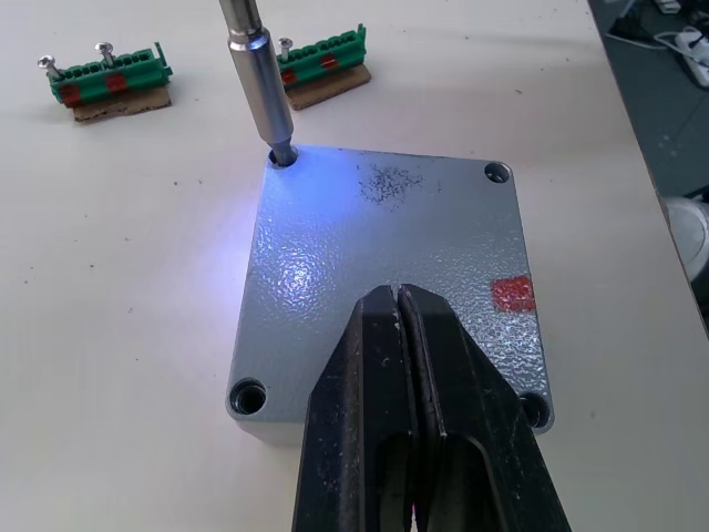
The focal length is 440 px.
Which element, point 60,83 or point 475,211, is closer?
point 475,211

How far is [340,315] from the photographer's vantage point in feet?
0.336

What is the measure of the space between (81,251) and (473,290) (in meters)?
0.143

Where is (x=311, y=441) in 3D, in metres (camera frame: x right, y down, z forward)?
(-0.006, 0.024, 0.060)

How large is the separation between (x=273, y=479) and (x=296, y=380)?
0.190ft

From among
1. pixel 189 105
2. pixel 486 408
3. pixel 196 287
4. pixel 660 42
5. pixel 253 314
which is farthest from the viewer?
pixel 660 42

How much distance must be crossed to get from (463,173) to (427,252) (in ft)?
0.100

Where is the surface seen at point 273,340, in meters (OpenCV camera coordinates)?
(-0.018, 0.017, 0.099)

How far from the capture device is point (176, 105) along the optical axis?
198 millimetres

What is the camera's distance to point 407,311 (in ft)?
0.289

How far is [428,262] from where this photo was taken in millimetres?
109

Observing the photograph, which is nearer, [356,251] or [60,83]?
[356,251]

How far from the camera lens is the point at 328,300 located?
10.4 centimetres

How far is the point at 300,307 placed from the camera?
0.103 metres

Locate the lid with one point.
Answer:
[377, 238]

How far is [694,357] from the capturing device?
16.7 cm

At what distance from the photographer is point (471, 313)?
0.340 feet

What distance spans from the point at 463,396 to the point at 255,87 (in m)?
0.079
